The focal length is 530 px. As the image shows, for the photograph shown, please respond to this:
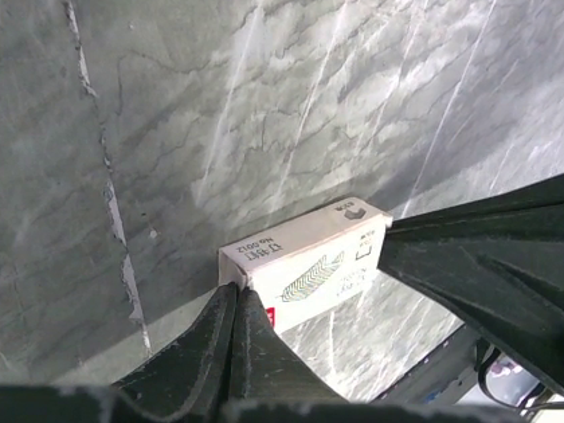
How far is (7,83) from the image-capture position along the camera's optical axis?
0.090 meters

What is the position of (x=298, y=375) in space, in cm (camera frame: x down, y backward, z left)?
(2.6, -8.4, -0.3)

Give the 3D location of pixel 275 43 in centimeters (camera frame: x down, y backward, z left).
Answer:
(-4.0, -12.7, 0.2)

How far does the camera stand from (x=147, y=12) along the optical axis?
0.101 metres

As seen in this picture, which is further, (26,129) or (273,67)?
(273,67)

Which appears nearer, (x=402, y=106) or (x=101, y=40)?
(x=101, y=40)

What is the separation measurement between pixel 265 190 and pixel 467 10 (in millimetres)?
92

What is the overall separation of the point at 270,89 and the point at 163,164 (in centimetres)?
3.4

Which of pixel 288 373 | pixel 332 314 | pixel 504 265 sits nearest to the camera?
pixel 288 373

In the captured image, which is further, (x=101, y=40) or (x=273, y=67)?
(x=273, y=67)

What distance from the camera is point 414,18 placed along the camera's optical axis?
15.9 centimetres

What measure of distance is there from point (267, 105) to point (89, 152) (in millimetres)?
48

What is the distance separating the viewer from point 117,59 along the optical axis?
10.2cm

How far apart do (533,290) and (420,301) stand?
0.125 metres

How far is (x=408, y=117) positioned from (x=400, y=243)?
1.75 inches

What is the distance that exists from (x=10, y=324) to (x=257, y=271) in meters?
0.062

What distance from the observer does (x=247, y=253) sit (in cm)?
14.8

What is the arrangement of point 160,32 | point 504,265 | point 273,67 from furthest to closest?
point 504,265 → point 273,67 → point 160,32

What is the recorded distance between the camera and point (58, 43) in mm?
92

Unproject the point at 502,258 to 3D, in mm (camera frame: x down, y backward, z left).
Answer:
(14, -159, -66)

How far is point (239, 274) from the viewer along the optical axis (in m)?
0.145

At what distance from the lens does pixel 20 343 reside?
0.385 ft

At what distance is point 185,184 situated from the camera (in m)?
0.129
